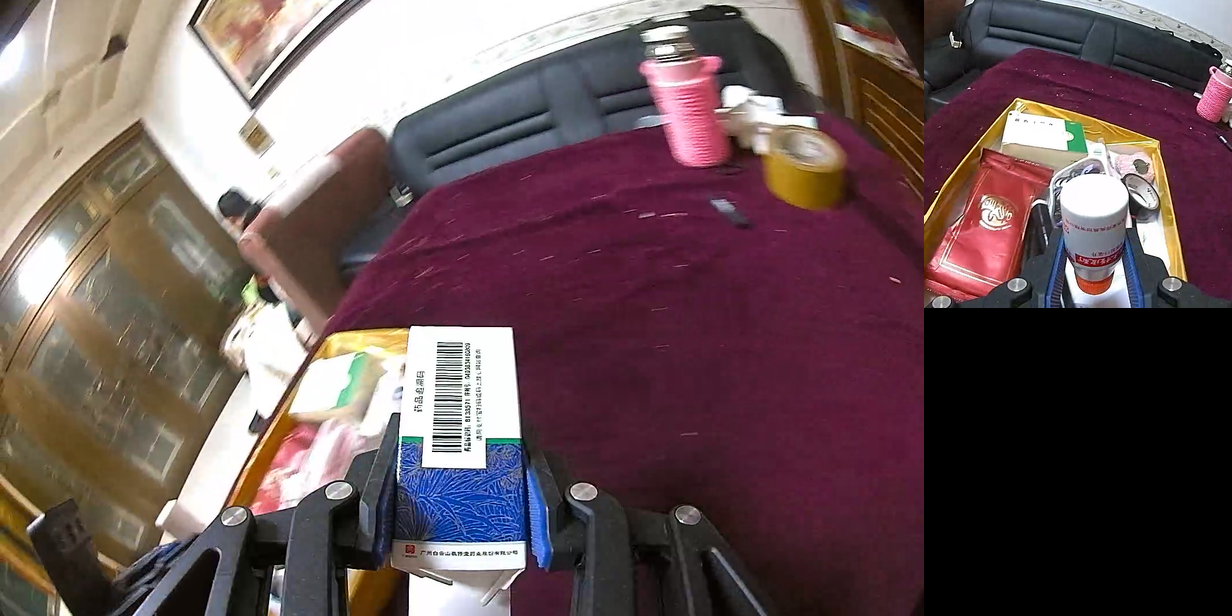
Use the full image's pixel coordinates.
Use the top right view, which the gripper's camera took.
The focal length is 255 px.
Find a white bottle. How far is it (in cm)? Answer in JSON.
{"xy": [1096, 210], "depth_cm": 10.0}
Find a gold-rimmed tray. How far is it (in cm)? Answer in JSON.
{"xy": [964, 165], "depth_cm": 22.8}
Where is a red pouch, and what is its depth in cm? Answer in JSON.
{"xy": [989, 222], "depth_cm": 20.5}
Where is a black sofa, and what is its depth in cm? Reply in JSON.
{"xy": [1054, 33], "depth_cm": 137.5}
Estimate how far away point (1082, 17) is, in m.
1.372
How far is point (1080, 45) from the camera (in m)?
1.423
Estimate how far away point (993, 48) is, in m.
1.327
